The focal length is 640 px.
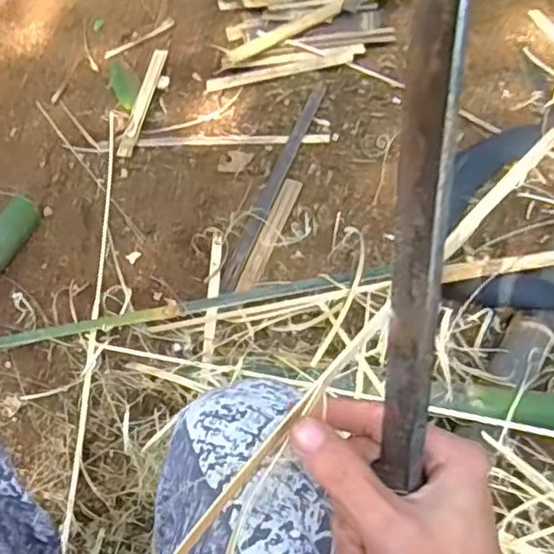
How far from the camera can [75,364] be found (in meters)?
0.893

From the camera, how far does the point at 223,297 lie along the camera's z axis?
0.986 metres

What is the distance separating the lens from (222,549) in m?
0.374

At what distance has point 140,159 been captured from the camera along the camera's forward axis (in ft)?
3.612

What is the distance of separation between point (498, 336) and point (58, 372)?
2.153 ft

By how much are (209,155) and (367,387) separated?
0.488 metres

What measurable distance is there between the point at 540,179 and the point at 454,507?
1.046m

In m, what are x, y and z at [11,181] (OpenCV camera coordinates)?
(-0.456, -0.164, 1.072)

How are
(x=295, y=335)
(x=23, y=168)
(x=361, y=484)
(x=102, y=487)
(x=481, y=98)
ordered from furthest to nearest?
(x=481, y=98) > (x=23, y=168) > (x=295, y=335) > (x=102, y=487) > (x=361, y=484)

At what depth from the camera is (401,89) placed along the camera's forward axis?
1217 millimetres

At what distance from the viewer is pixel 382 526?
0.264 metres

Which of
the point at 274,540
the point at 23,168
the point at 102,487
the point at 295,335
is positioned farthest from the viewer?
the point at 23,168

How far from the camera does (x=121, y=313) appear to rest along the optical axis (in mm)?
955

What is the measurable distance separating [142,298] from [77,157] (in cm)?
30.4

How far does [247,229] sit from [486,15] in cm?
78.4

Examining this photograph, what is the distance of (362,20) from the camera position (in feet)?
4.150

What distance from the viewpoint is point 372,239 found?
1.075 metres

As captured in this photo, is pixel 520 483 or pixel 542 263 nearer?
pixel 520 483

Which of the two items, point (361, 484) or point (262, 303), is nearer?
point (361, 484)

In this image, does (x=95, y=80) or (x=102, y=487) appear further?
(x=95, y=80)

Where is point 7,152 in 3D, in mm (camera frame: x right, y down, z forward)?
(-474, -219, 1102)

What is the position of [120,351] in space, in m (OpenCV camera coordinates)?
(-0.231, 0.110, 0.914)

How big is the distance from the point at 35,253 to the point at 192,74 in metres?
0.450
